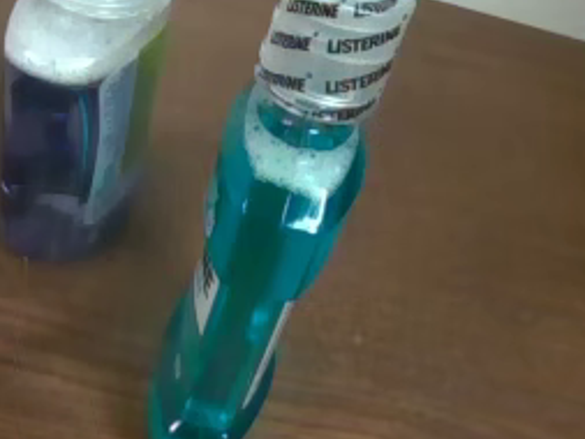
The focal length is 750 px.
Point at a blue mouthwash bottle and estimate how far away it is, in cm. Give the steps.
Pixel: (292, 158)
Opposite edges: (205, 199), (336, 237)
Size in pixels = sqrt((336 - 205)**2 + (237 - 199)**2) = 136 px
True size ~ 3.6 cm
Depth = focal length * true size / size in pixels = 750 * 3.6 / 136 = 19.9 cm
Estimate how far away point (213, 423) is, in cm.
23.4
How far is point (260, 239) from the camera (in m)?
0.189
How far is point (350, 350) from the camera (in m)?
0.314
